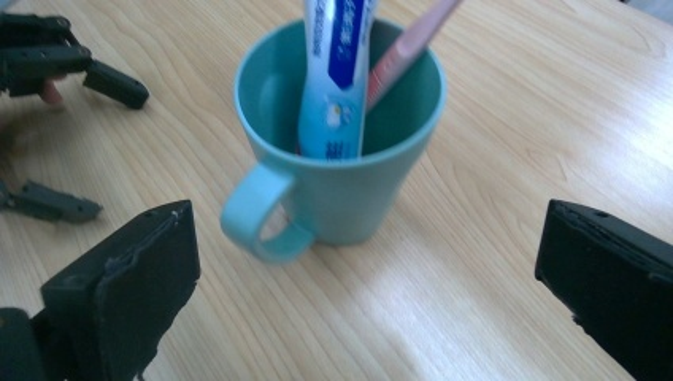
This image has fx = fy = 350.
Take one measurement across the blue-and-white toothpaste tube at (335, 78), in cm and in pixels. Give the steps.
Actual span ≈ 2.4 cm
Endpoints: (307, 77), (366, 80)
Span in pixels = √((366 − 307)² + (80 − 77)²) = 59 px
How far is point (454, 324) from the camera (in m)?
0.189
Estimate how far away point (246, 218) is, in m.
0.126
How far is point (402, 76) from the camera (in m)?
0.171
